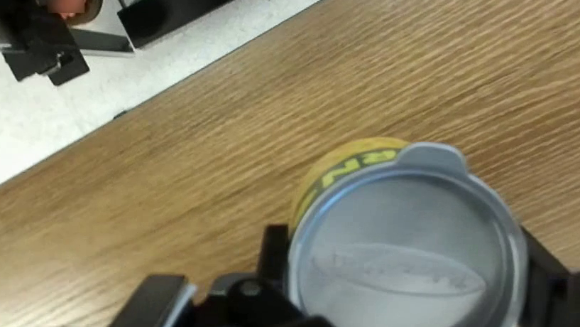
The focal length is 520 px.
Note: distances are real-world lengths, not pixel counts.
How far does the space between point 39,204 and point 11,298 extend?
7.0 centimetres

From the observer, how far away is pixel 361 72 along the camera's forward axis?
0.287 m

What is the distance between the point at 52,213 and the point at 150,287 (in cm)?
23.1

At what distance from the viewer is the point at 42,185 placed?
0.314m

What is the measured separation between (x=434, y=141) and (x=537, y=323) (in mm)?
174

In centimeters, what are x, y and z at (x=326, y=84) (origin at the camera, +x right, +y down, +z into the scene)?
(2.0, -4.3, 29.0)

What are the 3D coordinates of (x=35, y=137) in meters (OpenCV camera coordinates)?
(-0.476, -0.047, 1.000)

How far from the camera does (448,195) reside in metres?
0.148

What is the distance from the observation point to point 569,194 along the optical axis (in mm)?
292

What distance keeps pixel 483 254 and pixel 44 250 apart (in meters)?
0.274

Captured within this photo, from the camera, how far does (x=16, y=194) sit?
1.042ft

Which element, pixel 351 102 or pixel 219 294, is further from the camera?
pixel 351 102

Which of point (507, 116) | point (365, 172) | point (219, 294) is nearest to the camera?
point (219, 294)

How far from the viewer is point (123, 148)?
12.03 inches

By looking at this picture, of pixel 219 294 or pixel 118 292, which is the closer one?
pixel 219 294

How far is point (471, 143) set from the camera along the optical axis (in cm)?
29.1

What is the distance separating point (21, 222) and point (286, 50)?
0.629 feet

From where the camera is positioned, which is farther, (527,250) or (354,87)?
(354,87)

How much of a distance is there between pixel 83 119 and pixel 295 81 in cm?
79.3

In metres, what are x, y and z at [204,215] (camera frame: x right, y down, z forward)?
(-0.050, 0.031, 0.310)

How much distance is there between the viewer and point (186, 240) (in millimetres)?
315

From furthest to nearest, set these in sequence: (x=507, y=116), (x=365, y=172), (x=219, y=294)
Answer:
(x=507, y=116)
(x=365, y=172)
(x=219, y=294)

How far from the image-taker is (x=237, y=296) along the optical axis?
11.5 cm
